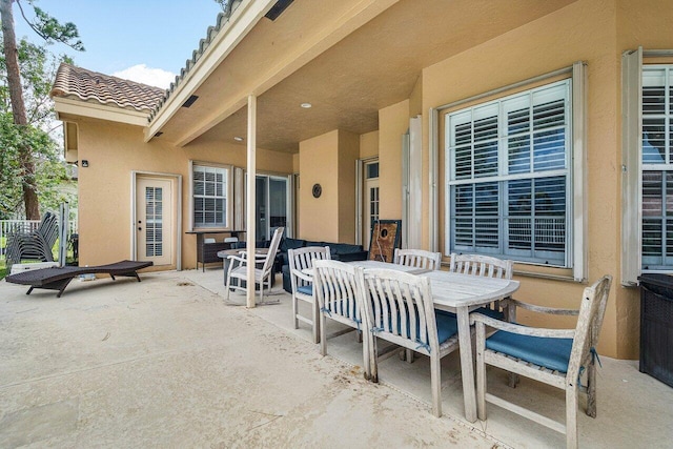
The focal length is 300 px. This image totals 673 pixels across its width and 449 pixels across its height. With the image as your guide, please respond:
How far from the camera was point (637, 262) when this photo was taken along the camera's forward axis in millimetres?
2336

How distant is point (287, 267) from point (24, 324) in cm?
298

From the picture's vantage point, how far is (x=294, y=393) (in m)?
1.94

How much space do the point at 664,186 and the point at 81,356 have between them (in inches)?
193

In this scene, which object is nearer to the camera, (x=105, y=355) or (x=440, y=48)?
(x=105, y=355)

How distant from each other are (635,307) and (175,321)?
4.33m

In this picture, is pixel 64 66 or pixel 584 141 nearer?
pixel 584 141

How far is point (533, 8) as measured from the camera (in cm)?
262

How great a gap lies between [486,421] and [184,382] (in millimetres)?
1940

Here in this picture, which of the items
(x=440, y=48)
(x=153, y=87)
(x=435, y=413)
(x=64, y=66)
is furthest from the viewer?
(x=153, y=87)

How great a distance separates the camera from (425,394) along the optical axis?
1922mm

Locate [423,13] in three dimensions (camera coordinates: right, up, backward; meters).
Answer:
(0.77, 1.87, -2.65)

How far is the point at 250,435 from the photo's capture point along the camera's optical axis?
156cm

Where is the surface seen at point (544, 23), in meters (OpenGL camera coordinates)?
(1.88, 1.82, -2.72)

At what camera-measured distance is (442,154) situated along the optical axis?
141 inches

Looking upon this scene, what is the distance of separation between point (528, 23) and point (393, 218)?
2.90 metres

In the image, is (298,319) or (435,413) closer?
(435,413)

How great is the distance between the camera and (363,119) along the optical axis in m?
5.59

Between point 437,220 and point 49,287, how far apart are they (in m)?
5.56

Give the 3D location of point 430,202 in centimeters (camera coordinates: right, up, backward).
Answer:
(113, 26, -359)

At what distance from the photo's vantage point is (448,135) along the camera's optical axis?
3523 mm

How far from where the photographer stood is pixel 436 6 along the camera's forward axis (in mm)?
2574

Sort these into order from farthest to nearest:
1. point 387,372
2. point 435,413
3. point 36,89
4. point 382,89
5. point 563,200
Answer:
point 36,89 > point 382,89 > point 563,200 > point 387,372 > point 435,413
